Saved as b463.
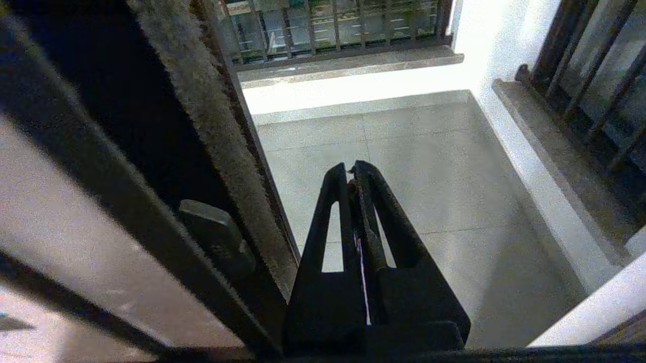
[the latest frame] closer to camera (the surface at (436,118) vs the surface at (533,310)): the surface at (533,310)
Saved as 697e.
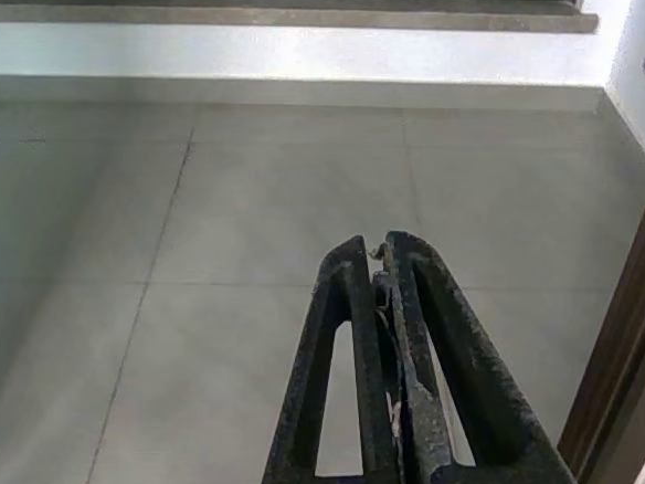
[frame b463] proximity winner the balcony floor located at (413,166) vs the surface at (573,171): the surface at (573,171)
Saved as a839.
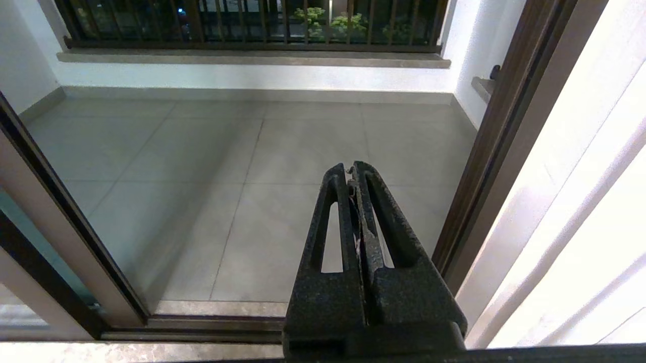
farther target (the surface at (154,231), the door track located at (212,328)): the surface at (154,231)
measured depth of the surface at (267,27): 7 ft
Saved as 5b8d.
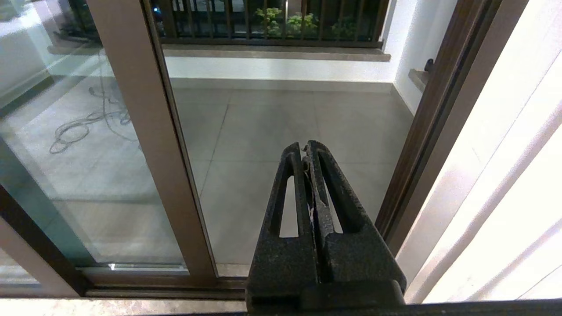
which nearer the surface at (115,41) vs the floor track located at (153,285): the surface at (115,41)
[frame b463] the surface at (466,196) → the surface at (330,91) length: 3 ft
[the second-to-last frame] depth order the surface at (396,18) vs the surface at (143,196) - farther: the surface at (396,18)
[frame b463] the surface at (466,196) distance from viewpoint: 4 ft
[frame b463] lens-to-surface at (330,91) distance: 5 ft
